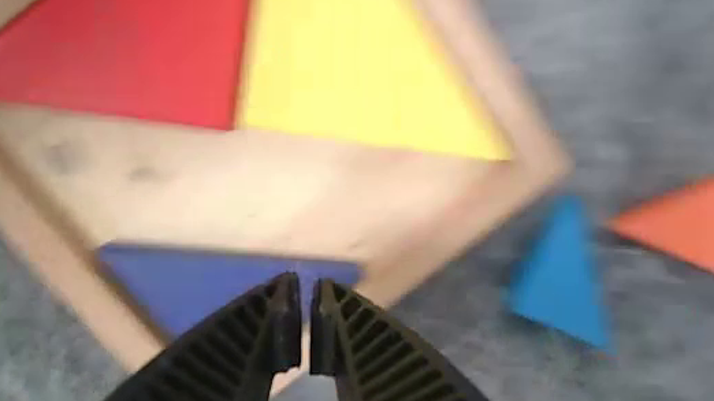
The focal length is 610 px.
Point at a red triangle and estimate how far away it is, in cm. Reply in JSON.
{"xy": [130, 25], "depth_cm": 14.4}
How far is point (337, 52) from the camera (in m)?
0.150
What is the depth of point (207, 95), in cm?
14.8
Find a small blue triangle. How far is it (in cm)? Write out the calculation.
Location: (565, 274)
Endpoints: (508, 284), (596, 271)
Span in the image = sqrt((596 - 508)**2 + (284 - 271)**2) = 89 px
Actual span ~ 2.4 cm
Distance = focal length * actual span / span in the image = 610 * 2.4 / 89 = 16.4 cm
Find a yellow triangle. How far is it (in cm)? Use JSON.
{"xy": [349, 47], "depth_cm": 15.0}
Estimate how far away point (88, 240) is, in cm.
15.8
